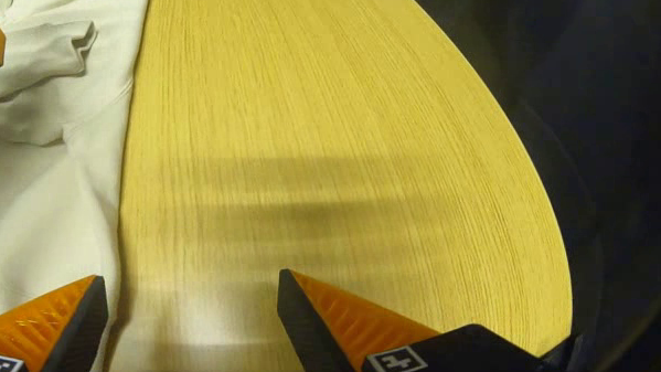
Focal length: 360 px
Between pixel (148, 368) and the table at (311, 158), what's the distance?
roughly 19.3 cm
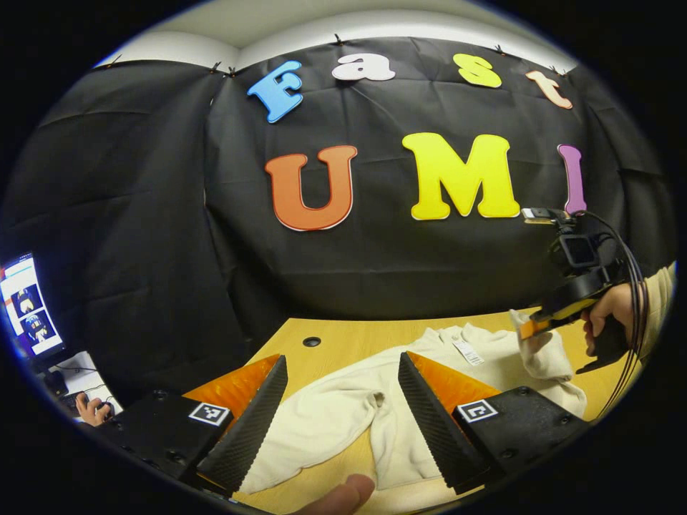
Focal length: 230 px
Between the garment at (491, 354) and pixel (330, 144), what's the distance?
roughly 77.7 cm
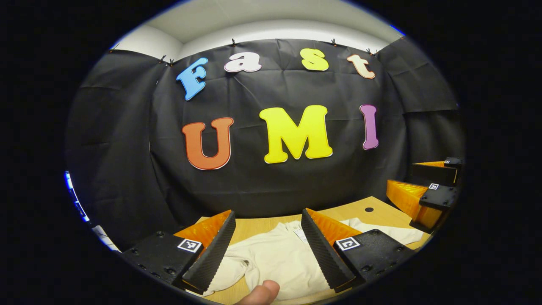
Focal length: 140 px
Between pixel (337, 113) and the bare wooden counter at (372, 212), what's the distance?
roughly 61.7 cm
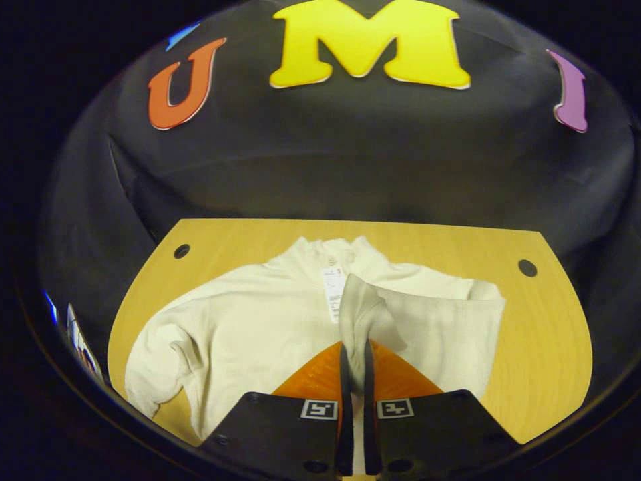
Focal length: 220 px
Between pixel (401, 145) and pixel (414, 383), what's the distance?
roughly 41.0 cm
